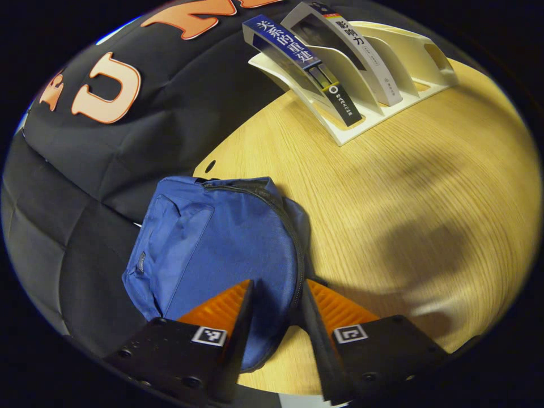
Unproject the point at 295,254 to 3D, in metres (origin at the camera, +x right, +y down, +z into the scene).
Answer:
(0.021, 0.052, 0.157)

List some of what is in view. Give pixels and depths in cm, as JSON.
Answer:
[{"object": "blue schoolbag", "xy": [215, 249], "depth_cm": 21.3}, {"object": "wooden table", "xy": [419, 215], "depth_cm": 12.8}]

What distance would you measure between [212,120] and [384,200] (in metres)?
0.62

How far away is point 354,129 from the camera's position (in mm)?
228

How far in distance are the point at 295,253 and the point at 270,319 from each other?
74 millimetres

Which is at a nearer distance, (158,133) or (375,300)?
(375,300)

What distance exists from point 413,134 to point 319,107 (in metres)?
0.22

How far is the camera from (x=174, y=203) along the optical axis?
314mm

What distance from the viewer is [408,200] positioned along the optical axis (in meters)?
0.14

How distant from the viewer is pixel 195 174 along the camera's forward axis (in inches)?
26.66

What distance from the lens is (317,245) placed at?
0.19 meters

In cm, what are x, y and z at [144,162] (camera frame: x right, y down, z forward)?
(-51.9, -19.4, 59.3)

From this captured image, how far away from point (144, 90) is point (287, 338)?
2.494 feet

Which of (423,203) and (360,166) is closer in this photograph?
(423,203)

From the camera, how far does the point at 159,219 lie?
321 millimetres

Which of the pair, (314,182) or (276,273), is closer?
(276,273)

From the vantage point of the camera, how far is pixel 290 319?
12.7 cm

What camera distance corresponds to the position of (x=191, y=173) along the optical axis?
73.8cm
